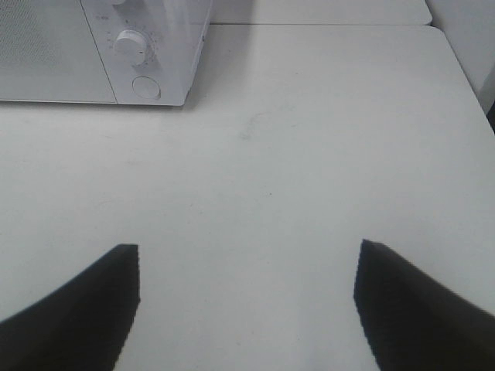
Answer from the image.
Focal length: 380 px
<question>find the forward offset of the microwave @ <112, 52> from the fingertips along the tool axis
Give it in centimeters.</question>
<answer>39.2 centimetres.</answer>
<question>What lateral and vertical jog brings the TCP onto the line toward the microwave @ <112, 52> in centimeters?</question>
<answer>15.5 centimetres left / 3.8 centimetres up.</answer>
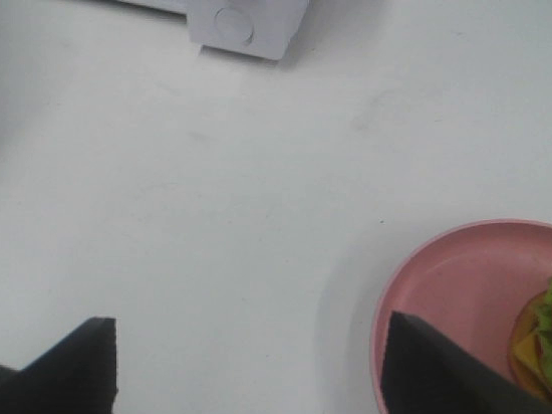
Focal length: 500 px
<question>find the forward offset of the burger @ <541, 337> from the fingertips along the tool axis
Give it in centimeters.</question>
<answer>14.2 centimetres.</answer>
<question>What lateral and vertical jog brings the TCP onto the line toward the microwave @ <253, 27> in centimeters?</question>
<answer>1.1 centimetres right / 7.4 centimetres up.</answer>
